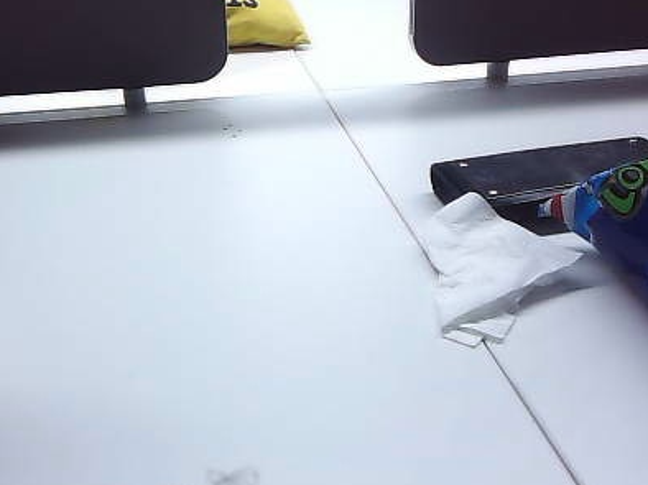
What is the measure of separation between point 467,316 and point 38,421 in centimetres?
23.3

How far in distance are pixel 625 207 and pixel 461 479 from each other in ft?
0.649

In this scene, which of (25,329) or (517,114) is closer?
(25,329)

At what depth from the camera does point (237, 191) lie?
0.585 meters

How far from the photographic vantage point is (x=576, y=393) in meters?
0.377

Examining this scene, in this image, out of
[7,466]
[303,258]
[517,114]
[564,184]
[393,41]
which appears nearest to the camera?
[7,466]

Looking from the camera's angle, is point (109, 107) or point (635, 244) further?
point (109, 107)

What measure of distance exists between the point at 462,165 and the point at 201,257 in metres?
0.206

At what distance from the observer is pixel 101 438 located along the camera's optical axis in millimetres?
344

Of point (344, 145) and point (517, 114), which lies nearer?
point (344, 145)

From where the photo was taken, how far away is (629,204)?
437 millimetres

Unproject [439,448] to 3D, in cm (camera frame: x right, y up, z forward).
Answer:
(5.1, -9.1, 34.3)

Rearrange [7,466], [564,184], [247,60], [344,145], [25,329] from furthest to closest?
[247,60] > [344,145] > [564,184] > [25,329] > [7,466]

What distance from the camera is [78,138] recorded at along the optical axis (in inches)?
27.05

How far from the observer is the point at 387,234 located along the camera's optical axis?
521 millimetres

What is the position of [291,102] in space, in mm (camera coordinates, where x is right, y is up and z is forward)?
(-33, 147, 778)

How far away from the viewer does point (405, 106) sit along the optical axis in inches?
30.08

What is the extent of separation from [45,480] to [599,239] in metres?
0.334

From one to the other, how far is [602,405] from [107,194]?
0.384 metres

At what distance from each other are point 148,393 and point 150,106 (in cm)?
46.6

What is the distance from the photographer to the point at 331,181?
0.601m

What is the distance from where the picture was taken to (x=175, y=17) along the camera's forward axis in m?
0.713

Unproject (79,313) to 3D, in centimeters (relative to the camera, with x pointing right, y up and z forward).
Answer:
(-14.3, -4.2, 43.3)
